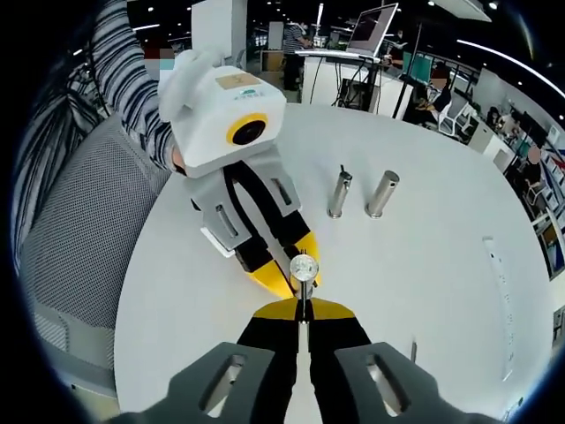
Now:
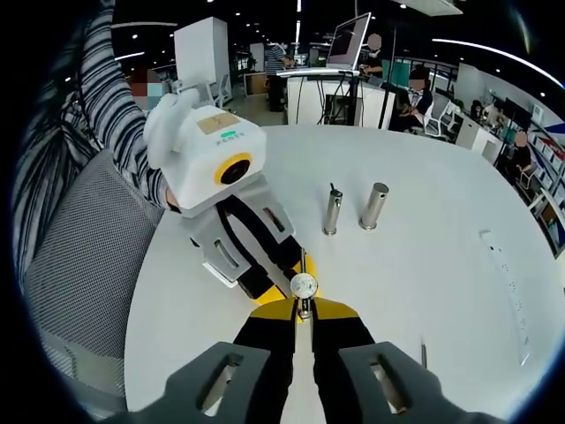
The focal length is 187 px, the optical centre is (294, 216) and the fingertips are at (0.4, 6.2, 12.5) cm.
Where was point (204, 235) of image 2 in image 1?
[206, 198]
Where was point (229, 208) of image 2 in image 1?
[237, 175]
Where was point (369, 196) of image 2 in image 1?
[379, 183]
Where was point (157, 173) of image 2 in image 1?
[166, 132]
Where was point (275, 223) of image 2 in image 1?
[282, 195]
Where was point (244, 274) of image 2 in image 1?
[242, 244]
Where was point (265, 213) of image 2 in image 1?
[273, 183]
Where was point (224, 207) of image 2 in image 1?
[231, 173]
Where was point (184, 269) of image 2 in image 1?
[184, 238]
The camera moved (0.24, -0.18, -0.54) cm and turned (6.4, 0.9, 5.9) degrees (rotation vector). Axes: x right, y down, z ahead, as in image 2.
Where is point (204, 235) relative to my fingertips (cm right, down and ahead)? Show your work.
Same point in image 1: (206, 198)
Lens distortion: small
With the camera's turn undone = (206, 198) rotated by (-6.4, -0.9, -5.9) degrees = (202, 228)
Shift in y = 228 − 235 = -7 px, too small to triangulate
Depth by eye ≈ 13.2 cm
Right of the camera ≈ -7.0 cm
Down from the camera ≈ 1.5 cm
Offset = (right, down, depth) − fingertips = (-7.0, 1.5, 13.2) − (0.4, 6.2, 12.5) = (-7.4, -4.7, 0.7) cm
Between the fingers? no
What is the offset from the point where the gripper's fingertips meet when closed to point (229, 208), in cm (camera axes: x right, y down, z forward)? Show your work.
Same point in image 1: (237, 175)
Lens distortion: small
With the camera's turn undone = (237, 175) rotated by (-6.4, -0.9, -5.9) degrees = (232, 202)
Shift in y = 202 − 208 = -6 px, too small to triangulate
Depth by eye ≈ 16.0 cm
Right of the camera = (x − centre x) × depth ÷ focal length = (229 − 294) × 16.0 ÷ 187 = -5.6 cm
Down from the camera = (y − centre y) × depth ÷ focal length = (208 − 216) × 16.0 ÷ 187 = -0.7 cm
Offset = (right, down, depth) − fingertips = (-5.6, -0.7, 16.0) − (0.4, 6.2, 12.5) = (-6.0, -6.9, 3.5) cm
Between the fingers? no
